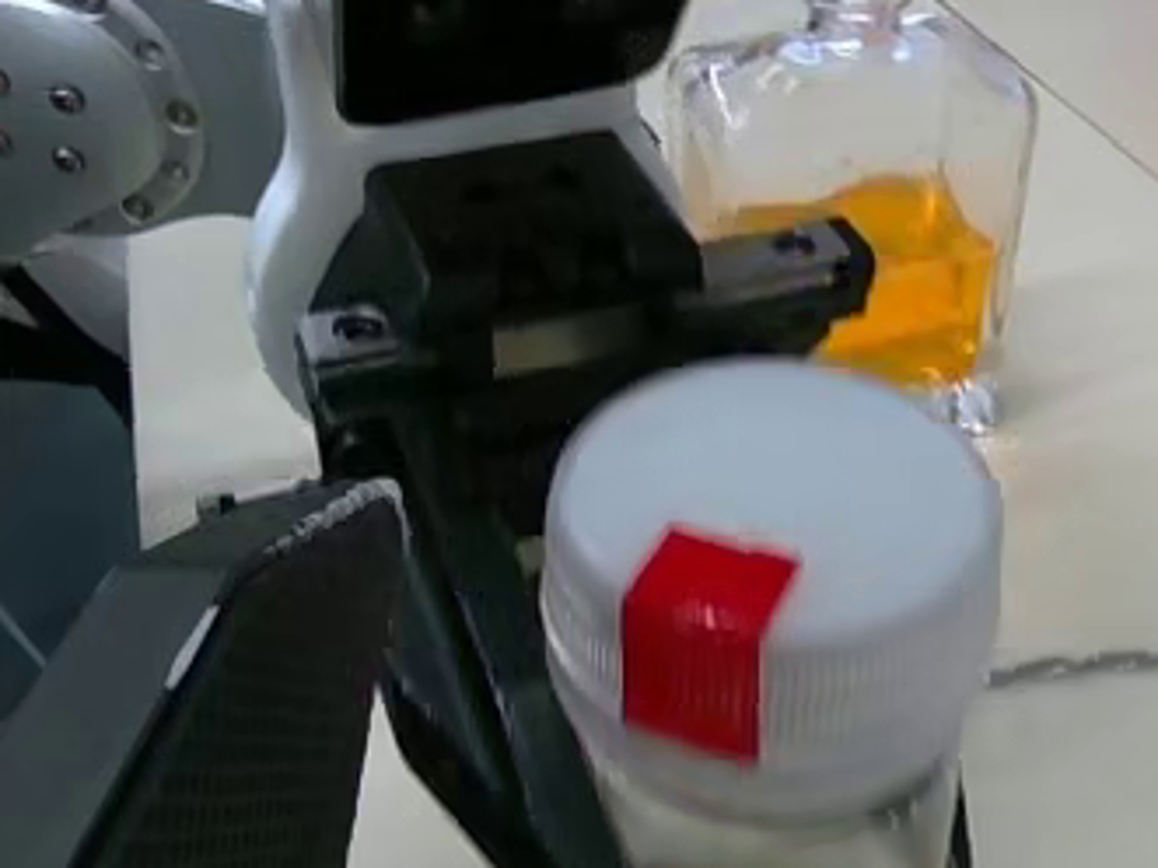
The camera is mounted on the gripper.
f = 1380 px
### In the picture, is moving to the white cap at pixel <774, 544> from the centre a move away from or towards the right edge?
A. away from
B. towards
B

### In which direction, left or right, would the white cap at pixel <774, 544> travel across the frame if it were brought toward the middle?
A. left
B. right
A

